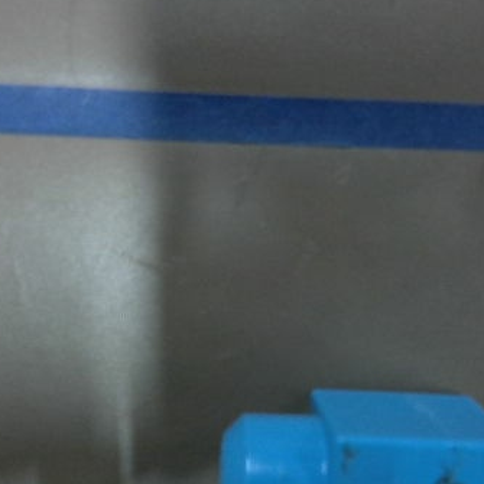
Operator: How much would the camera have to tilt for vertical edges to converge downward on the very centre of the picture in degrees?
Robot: 6 degrees.
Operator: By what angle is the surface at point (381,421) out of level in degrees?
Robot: 88 degrees.
